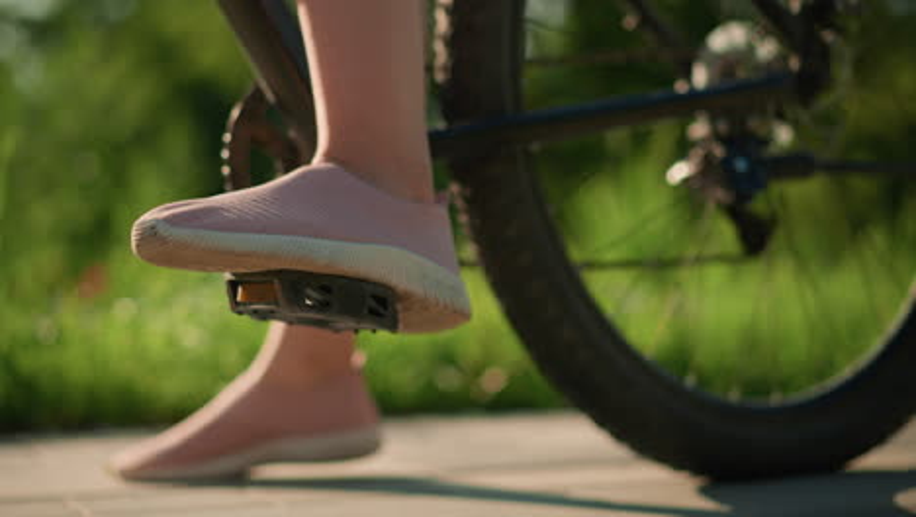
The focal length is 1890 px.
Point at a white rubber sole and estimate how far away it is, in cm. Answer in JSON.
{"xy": [314, 255], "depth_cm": 132.3}
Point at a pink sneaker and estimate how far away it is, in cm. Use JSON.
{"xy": [318, 239], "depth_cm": 133.9}
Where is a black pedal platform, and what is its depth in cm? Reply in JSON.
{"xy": [314, 300], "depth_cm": 134.0}
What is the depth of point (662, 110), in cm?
171.4
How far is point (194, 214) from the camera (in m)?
1.307
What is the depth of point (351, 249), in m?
1.347
